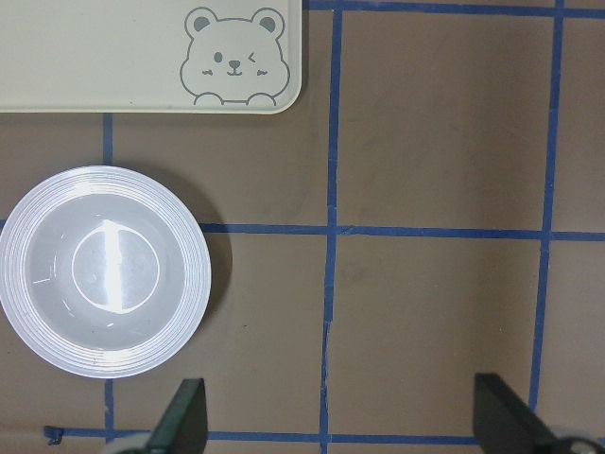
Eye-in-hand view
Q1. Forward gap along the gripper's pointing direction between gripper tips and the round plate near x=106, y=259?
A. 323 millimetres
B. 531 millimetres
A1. A.

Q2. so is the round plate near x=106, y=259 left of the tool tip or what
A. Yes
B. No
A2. A.

